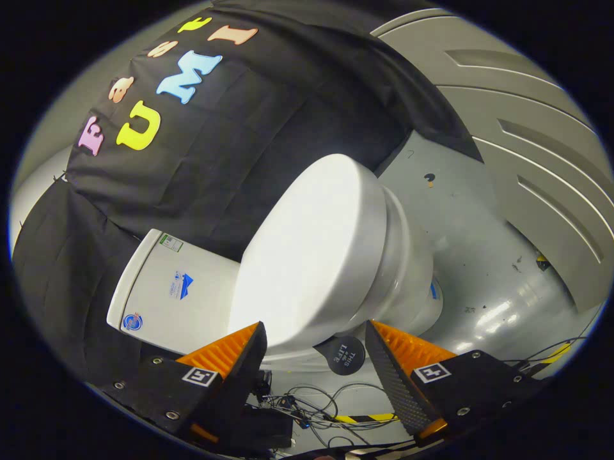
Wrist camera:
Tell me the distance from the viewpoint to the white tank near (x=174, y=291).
In camera coordinates, the white tank near (x=174, y=291) has a depth of 416mm.

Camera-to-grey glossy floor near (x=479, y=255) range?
The grey glossy floor near (x=479, y=255) is at a depth of 401mm.

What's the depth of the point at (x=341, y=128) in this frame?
The distance between the lens and the point at (x=341, y=128) is 914mm.

